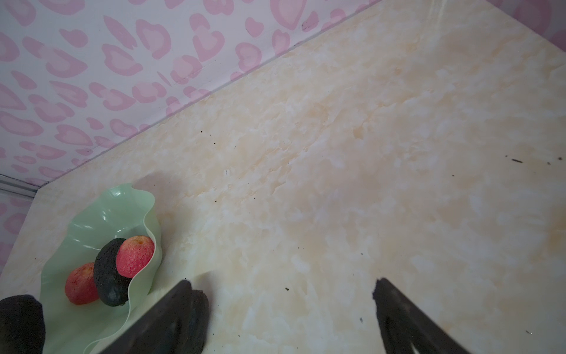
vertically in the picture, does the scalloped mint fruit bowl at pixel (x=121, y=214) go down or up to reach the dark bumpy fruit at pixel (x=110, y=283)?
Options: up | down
down
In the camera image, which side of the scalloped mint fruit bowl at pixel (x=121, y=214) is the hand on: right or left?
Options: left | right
right
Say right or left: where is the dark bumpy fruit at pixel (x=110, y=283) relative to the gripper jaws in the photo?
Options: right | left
left
